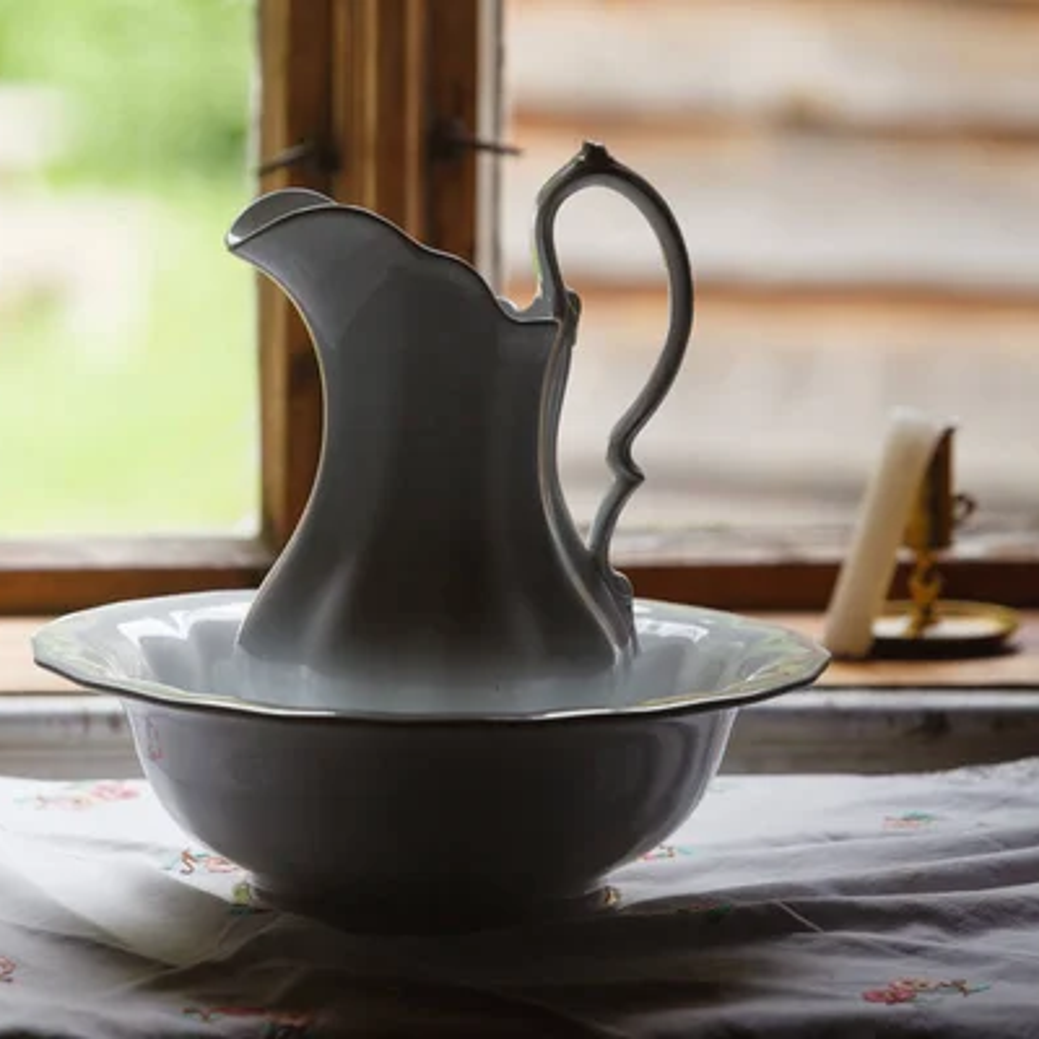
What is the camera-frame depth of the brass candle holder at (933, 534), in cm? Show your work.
Opposite edges: (953, 428), (878, 657)
Physical span parallel to the image plane ~ 17.9 cm
Span in pixels = sqrt((953 - 878)**2 + (657 - 428)**2) = 241 px
Focal length ~ 4230 px
Depth = focal length * physical span / span in pixels = 4230 * 17.9 / 241 = 314.2 cm
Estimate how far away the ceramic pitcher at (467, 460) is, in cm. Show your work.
Opposite edges: (588, 142), (585, 703)
Physical span parallel to the image plane ~ 30.9 cm
Span in pixels = sqrt((588 - 585)**2 + (703 - 142)**2) = 561 px
Depth = focal length * physical span / span in pixels = 4230 * 30.9 / 561 = 233.0 cm
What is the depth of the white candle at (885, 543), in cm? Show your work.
Opposite edges: (938, 420), (860, 658)
Physical span parallel to the image plane ~ 18.3 cm
Span in pixels = sqrt((938 - 860)**2 + (658 - 420)**2) = 250 px
Depth = focal length * physical span / span in pixels = 4230 * 18.3 / 250 = 309.6 cm
